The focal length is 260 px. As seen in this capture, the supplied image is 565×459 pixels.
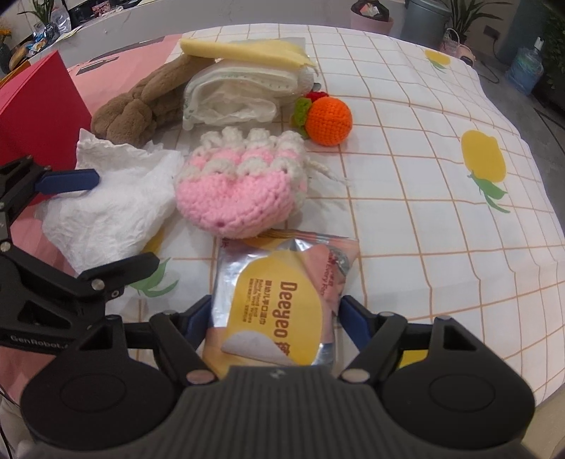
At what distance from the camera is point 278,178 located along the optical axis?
13.3cm

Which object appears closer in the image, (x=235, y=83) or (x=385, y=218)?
(x=235, y=83)

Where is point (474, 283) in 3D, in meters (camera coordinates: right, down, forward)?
(0.150, 0.035, 0.161)

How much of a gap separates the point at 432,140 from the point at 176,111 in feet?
0.81

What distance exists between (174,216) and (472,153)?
0.30 m

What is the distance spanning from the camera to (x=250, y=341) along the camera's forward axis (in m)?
0.11

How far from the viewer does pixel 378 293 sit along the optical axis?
16.1cm

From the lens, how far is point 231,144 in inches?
6.58

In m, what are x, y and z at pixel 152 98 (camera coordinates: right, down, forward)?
(-0.102, -0.112, 0.174)

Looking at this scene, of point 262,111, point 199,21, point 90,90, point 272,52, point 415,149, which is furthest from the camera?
point 199,21

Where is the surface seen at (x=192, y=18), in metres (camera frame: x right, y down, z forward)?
(-0.484, -1.233, 1.047)

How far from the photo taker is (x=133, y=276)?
5.28 inches

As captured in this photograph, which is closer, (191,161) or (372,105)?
(191,161)

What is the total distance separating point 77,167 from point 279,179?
0.588 feet

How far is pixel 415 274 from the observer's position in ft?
0.55

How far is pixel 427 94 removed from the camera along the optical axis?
25.8 cm

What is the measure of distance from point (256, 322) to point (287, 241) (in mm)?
44

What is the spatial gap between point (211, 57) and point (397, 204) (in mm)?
176

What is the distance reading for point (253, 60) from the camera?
0.15 metres

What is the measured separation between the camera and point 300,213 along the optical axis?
0.18 meters

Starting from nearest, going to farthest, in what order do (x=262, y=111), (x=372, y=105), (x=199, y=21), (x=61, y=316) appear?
(x=61, y=316), (x=262, y=111), (x=372, y=105), (x=199, y=21)

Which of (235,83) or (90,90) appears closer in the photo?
(235,83)

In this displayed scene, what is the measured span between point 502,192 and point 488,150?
5.9cm
